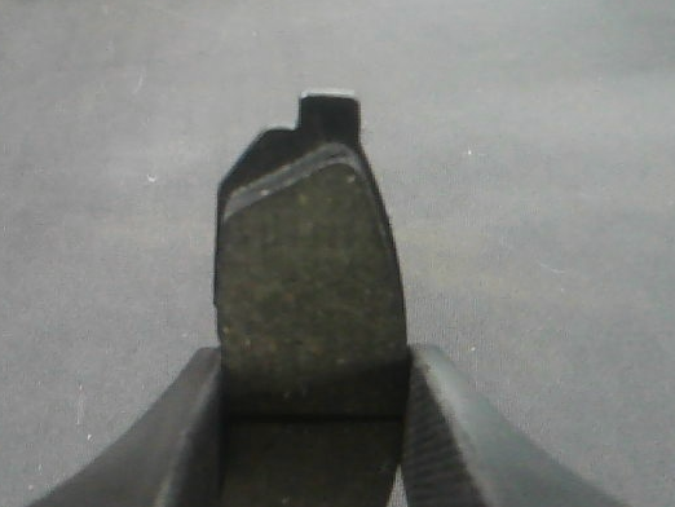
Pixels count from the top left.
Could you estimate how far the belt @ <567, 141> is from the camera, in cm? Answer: 59.3 cm.
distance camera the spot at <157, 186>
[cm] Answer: 51.3 cm.
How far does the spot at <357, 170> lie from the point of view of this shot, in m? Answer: 0.110 m.
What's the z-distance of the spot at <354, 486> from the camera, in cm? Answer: 12.3 cm.
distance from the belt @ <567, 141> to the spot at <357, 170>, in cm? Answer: 53.3 cm.
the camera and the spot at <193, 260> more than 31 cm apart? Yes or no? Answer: Yes.
